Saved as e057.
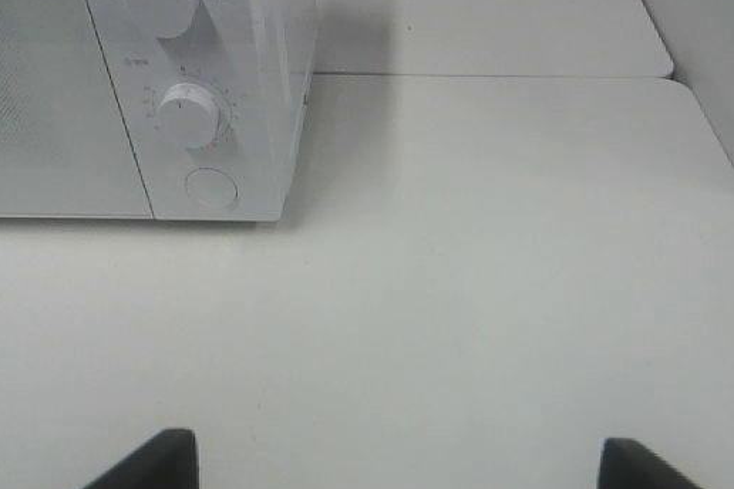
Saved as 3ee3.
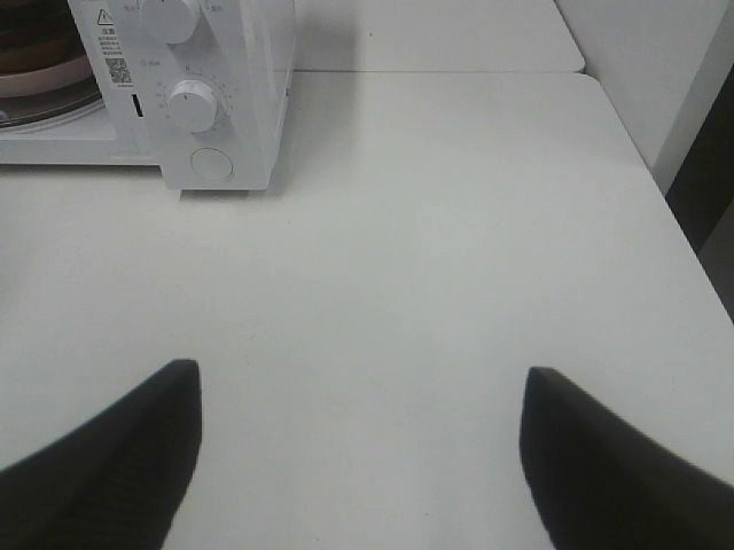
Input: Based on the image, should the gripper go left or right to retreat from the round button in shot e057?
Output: right
